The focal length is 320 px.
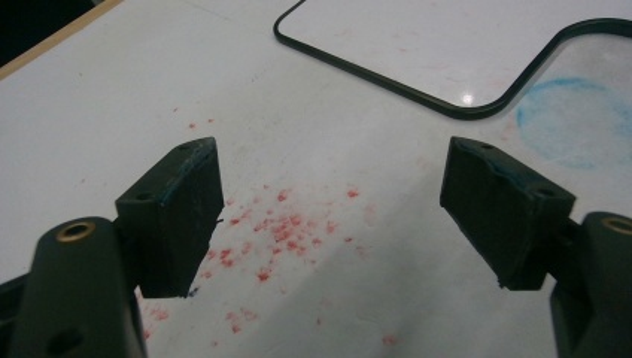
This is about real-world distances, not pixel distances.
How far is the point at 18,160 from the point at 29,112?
0.055 m

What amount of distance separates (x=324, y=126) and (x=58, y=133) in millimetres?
193

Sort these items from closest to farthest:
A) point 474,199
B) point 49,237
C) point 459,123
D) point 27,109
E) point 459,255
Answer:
point 49,237, point 474,199, point 459,255, point 459,123, point 27,109

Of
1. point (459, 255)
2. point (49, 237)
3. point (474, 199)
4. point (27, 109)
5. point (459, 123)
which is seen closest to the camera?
point (49, 237)

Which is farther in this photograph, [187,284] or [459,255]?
[459,255]

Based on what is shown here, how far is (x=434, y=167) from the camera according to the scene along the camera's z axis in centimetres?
13.8

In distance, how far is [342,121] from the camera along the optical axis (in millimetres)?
164

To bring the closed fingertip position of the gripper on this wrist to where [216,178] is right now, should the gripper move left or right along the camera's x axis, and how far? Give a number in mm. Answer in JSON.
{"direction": "left", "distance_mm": 37}

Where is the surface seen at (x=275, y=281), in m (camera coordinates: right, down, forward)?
(-0.016, 0.040, 0.128)

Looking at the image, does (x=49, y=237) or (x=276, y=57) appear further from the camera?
(x=276, y=57)

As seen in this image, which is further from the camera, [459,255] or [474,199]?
[459,255]

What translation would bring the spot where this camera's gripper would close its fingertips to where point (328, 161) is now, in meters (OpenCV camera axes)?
(0.001, -0.004, 0.045)

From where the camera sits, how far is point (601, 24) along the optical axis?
0.151 metres

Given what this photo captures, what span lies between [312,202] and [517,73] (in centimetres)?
11.2

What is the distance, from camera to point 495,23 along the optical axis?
0.555 ft

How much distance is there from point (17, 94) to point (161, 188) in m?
0.301

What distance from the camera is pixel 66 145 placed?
214 millimetres

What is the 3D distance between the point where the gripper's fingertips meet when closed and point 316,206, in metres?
0.038

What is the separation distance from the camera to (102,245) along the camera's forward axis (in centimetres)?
6.6

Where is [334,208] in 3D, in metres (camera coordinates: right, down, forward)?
(0.008, 0.012, 0.139)

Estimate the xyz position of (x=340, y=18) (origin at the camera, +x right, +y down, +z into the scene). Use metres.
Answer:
(0.016, -0.103, 0.207)

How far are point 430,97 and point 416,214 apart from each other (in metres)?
0.060

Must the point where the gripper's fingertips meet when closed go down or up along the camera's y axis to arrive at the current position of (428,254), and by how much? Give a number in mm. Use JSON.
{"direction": "down", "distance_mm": 32}

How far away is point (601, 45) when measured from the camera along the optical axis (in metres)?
0.149

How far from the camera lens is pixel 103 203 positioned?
17.5 centimetres

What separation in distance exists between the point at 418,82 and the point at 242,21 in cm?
15.3

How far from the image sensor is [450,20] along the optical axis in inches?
7.08
